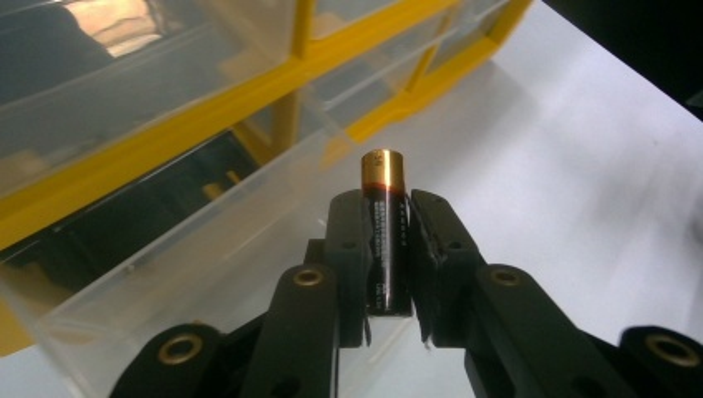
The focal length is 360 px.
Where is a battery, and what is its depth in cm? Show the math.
Location: (382, 161)
Opposite edges: (382, 149), (389, 315)
Span in the image = √((389 − 382)² + (315 − 149)²) = 166 px
Physical span ≈ 4.2 cm
Distance from the camera = focal length × physical span / span in the image = 360 × 4.2 / 166 = 9.1 cm
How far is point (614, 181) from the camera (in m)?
0.322
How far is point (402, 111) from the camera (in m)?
0.273
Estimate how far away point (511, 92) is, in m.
0.342
